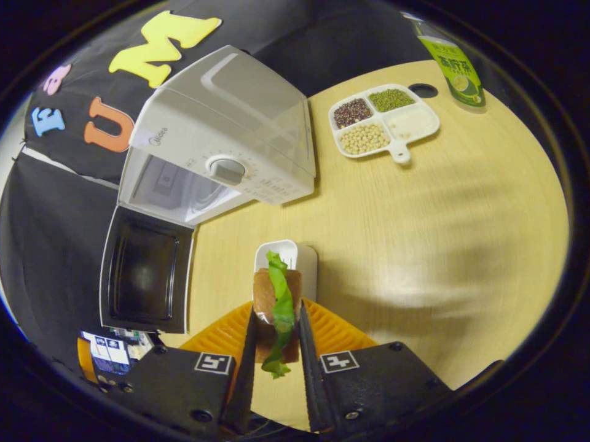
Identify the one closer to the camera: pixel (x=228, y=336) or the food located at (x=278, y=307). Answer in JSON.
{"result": "pixel (x=228, y=336)"}
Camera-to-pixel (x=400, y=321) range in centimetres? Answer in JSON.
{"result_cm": 15.6}
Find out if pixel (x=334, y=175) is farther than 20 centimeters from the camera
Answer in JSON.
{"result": true}
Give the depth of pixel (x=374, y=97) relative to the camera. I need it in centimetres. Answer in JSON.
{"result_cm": 25.2}
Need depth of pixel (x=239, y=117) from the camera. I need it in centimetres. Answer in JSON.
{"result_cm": 17.1}
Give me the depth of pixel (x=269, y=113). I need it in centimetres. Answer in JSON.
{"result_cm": 21.5}
